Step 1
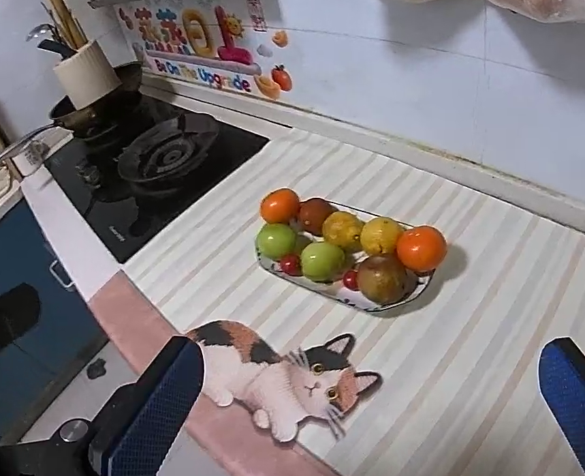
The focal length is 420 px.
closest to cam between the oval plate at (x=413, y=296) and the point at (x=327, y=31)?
oval plate at (x=413, y=296)
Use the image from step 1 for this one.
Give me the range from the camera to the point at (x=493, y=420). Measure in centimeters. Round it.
41
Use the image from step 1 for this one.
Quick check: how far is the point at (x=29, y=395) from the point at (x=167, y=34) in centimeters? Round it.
144
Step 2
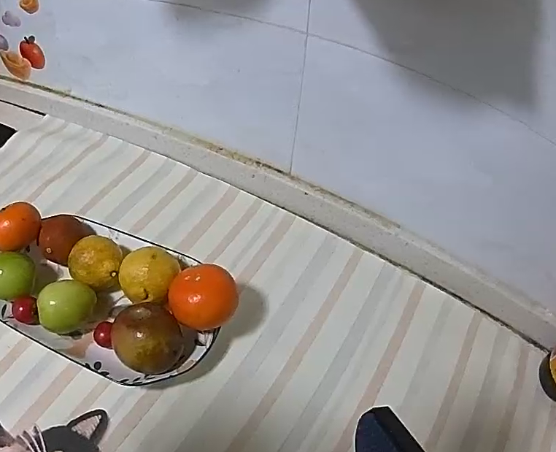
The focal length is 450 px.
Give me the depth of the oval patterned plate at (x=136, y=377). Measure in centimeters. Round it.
38
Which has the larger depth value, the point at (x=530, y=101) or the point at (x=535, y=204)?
point at (x=535, y=204)
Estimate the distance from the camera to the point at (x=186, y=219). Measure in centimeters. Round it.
55
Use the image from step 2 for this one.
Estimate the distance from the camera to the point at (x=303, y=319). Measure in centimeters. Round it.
47
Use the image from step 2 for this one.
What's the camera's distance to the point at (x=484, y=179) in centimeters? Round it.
42
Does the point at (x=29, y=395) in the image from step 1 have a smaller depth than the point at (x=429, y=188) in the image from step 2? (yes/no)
no
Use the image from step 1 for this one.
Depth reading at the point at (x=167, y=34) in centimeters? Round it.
106
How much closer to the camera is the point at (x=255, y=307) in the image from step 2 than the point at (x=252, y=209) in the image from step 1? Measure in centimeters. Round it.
28
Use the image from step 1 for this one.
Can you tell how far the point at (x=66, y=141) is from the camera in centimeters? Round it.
124
